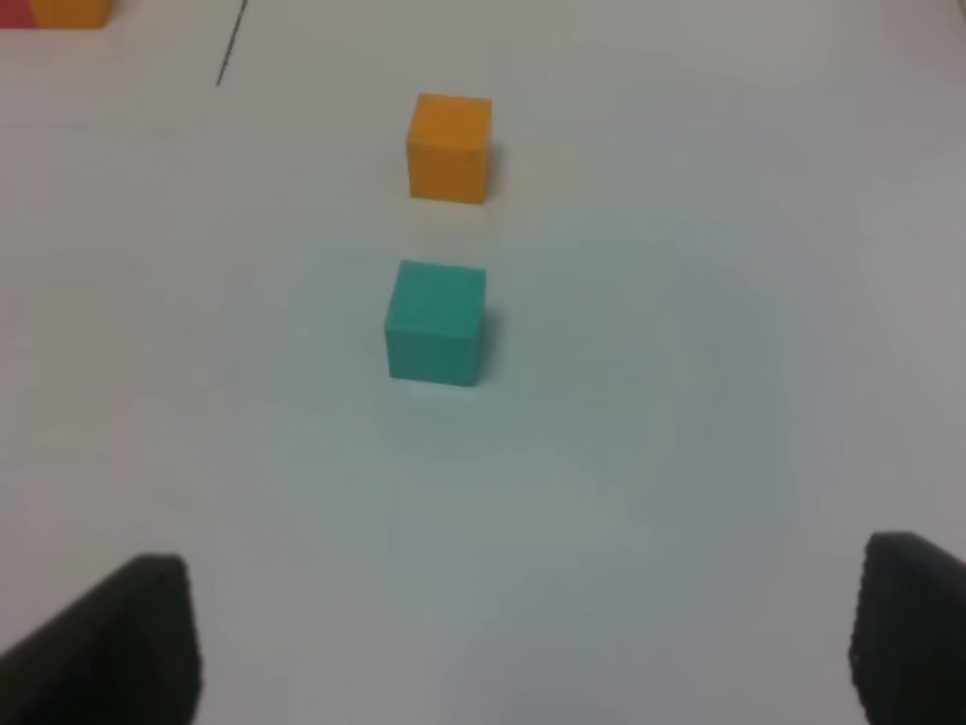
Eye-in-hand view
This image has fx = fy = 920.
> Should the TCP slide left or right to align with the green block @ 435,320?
Left, no doubt.
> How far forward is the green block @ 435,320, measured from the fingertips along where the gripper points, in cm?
Still 28.1cm.
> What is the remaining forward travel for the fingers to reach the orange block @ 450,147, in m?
Estimated 0.387m.
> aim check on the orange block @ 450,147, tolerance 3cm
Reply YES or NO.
YES
